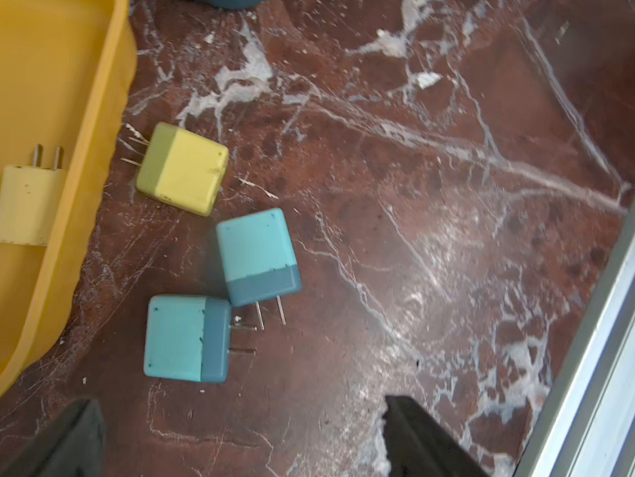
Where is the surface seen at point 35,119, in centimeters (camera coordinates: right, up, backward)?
(-18.1, 7.1, -20.9)

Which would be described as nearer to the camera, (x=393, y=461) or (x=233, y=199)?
(x=393, y=461)

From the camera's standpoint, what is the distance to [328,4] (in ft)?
0.85

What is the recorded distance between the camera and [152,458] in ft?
0.71

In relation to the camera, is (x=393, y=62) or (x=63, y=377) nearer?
(x=63, y=377)

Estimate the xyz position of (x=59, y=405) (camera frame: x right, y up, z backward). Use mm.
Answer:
(-153, -93, -207)

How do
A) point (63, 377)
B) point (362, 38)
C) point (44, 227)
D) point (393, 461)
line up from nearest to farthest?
point (393, 461) → point (44, 227) → point (63, 377) → point (362, 38)

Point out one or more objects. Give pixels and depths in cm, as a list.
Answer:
- yellow box (112, 41): 16.4 cm
- marble tabletop (433, 218): 26.2 cm

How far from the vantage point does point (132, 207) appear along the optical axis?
223 millimetres

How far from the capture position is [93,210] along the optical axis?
0.651 feet

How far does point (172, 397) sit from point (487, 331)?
0.638 ft

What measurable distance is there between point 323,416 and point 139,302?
127mm

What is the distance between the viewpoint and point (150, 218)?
22.5 cm

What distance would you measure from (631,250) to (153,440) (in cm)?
31.5

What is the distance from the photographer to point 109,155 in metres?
0.20

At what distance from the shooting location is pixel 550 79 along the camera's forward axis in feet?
0.94

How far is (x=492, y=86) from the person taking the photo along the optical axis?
0.909 feet

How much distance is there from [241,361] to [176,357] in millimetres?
45
